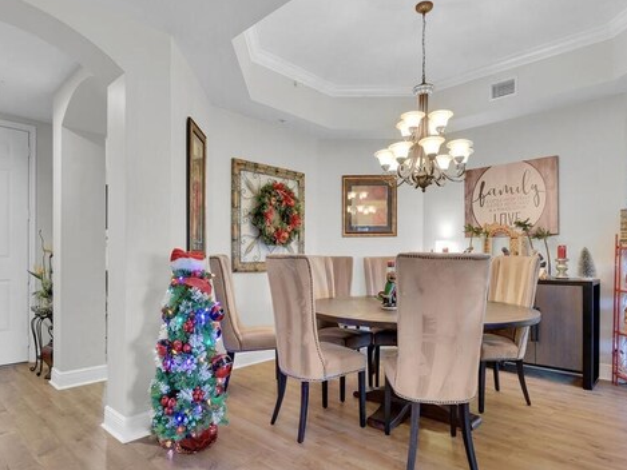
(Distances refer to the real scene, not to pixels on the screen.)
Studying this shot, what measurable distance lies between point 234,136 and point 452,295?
287 centimetres

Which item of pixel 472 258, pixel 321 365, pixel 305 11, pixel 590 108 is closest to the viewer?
pixel 472 258

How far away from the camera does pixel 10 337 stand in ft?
12.2

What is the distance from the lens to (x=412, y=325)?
80.0 inches

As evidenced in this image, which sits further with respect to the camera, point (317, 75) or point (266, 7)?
point (317, 75)

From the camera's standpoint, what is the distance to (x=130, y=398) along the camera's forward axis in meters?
2.35

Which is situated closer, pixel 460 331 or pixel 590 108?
pixel 460 331

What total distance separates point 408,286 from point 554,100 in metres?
2.92

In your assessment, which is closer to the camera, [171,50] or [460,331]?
[460,331]

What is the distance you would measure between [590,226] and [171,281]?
372cm

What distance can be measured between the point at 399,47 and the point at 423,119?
2.95ft

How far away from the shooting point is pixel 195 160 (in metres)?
3.01

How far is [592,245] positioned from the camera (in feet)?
12.5

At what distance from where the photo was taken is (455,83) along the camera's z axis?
171 inches

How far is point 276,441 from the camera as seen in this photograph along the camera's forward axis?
7.59 ft

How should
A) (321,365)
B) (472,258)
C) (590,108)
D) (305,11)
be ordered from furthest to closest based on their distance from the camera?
(590,108) > (305,11) > (321,365) > (472,258)

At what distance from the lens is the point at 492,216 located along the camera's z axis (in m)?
4.37

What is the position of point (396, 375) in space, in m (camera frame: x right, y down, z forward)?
(0.45, 0.77, 2.15)

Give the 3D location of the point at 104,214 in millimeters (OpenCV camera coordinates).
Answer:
(-1907, -183, 3556)

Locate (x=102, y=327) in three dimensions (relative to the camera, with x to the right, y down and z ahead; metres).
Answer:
(-1.89, 0.83, 3.42)

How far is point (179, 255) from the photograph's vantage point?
225cm

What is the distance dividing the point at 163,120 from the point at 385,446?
2.41m

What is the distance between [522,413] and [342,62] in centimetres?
335
